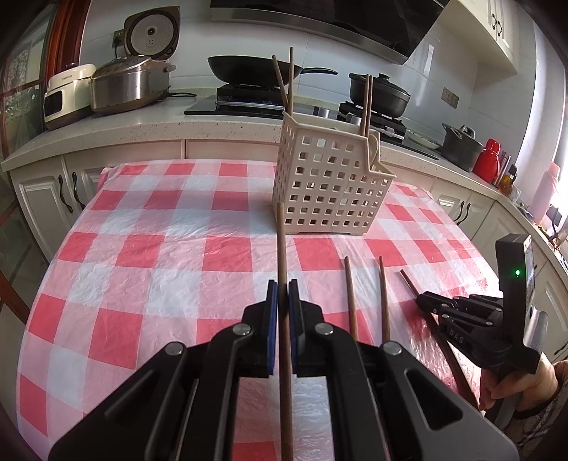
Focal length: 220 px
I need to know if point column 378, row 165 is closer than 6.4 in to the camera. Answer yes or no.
No.
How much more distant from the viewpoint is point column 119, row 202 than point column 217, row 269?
2.3 in.
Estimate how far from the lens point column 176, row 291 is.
7.8 in.
